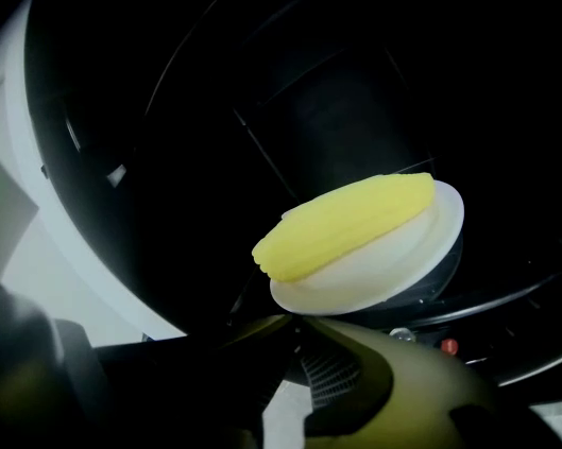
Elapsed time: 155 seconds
- Let me know how far beyond the spot at pixel [268, 264] the spot at pixel [325, 130] sits along the viewing direction. (Unit: metres) Roughly is fine.
- Depth difference is 0.11 m.
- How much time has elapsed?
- The elapsed time is 155 seconds.
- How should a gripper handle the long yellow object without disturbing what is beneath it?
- Grip it gently around its middle and lift it straight up so that the dish underneath stays still.
- Length of the straight line joining the point at pixel [311, 96] and the spot at pixel [346, 173], in metres? Roughly is fine.
- Estimated: 0.14 m.
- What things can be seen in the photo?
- Yellow corn-like object, white dish, dark shiny surfaces, gripper parts
- Less than 0.13 m between the lens and the point at pixel [311, 96]?
- nope
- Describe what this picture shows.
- A long yellow object resembling an ear of corn rests on a white dish against a dark, glossy background, with parts of a gripper at the bottom edge.
